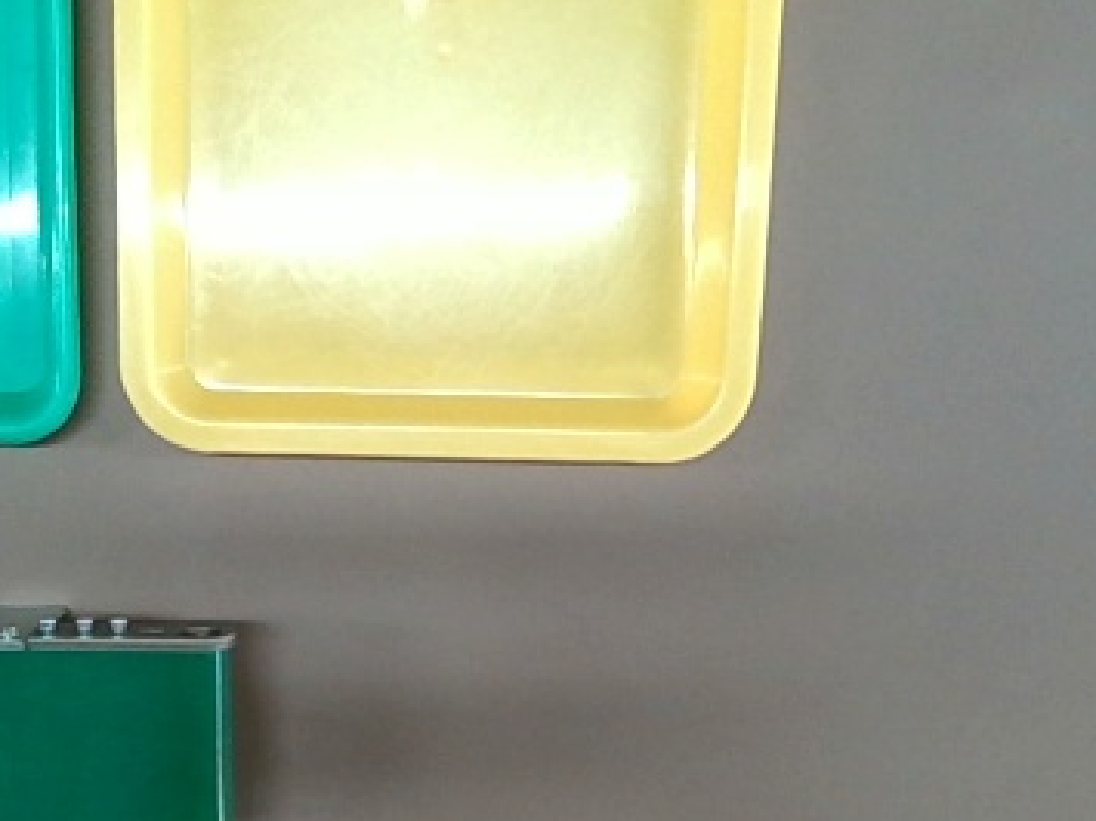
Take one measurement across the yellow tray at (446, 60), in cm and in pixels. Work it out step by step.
True size ~ 26.4 cm
Edges: (118, 135), (770, 135)
Size in pixels = 770 - 118 = 652 px
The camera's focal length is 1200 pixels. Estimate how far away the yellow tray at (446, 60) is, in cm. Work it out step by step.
Distance from the camera = focal length * true size / size in pixels = 1200 * 26.4 / 652 = 48.6 cm
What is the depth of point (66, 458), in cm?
53.5
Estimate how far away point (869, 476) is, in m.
0.530
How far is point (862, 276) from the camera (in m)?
0.514
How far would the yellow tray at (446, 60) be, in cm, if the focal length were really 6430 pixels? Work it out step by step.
Distance from the camera = focal length * true size / size in pixels = 6430 * 26.4 / 652 = 260.4 cm
